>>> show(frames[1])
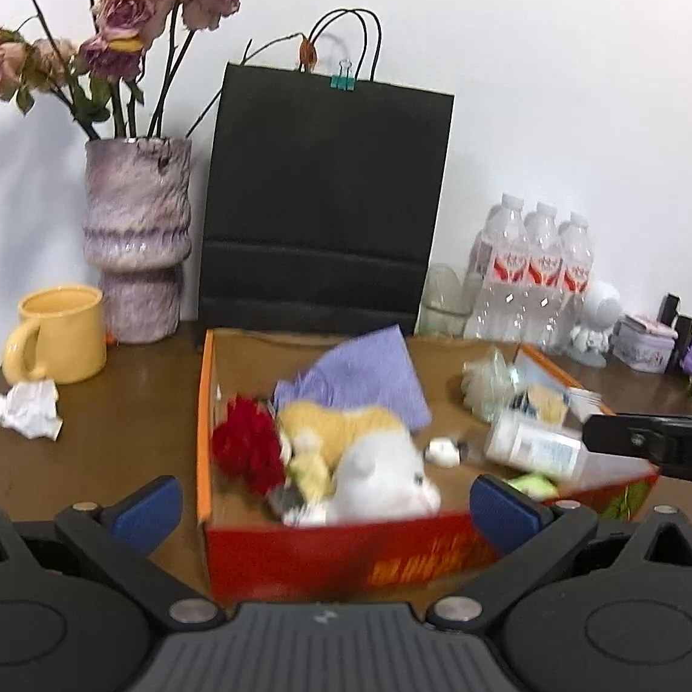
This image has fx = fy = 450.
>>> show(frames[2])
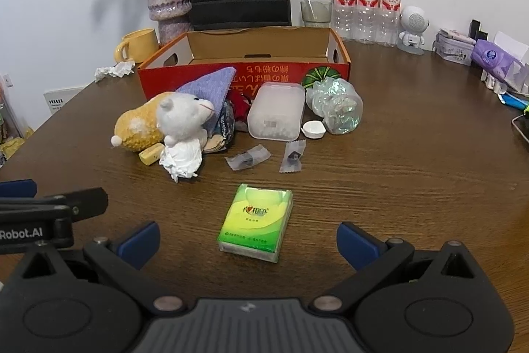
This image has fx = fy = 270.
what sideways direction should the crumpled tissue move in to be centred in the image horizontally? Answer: right
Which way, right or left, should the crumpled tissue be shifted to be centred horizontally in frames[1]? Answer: right
